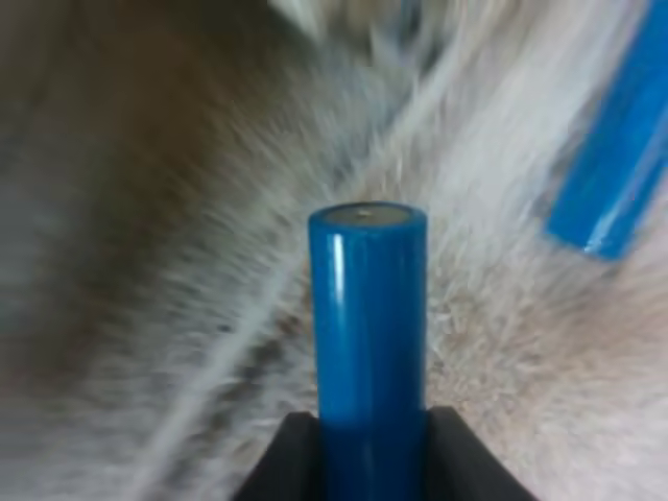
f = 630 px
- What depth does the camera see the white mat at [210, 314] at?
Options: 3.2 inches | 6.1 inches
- 6.1 inches
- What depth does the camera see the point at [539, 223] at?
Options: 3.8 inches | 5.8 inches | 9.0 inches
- 5.8 inches
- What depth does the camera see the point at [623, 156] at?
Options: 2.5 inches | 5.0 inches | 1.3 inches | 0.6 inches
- 5.0 inches
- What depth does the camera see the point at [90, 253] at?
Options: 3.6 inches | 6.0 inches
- 6.0 inches
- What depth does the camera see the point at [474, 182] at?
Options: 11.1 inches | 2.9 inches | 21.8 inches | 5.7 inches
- 5.7 inches
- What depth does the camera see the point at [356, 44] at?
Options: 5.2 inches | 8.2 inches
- 5.2 inches
